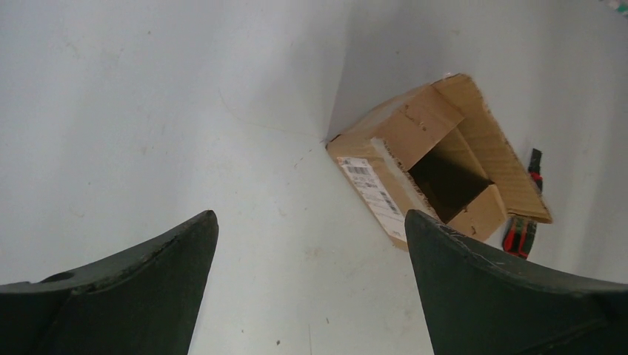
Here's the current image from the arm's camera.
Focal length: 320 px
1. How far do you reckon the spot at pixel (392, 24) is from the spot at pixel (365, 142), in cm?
Straight line: 23.2 cm.
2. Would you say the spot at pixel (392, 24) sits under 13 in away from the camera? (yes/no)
no
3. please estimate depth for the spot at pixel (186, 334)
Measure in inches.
About 4.4 in.
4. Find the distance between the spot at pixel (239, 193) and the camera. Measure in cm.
It's about 38.2 cm away.
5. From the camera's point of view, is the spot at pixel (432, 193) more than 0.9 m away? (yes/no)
no
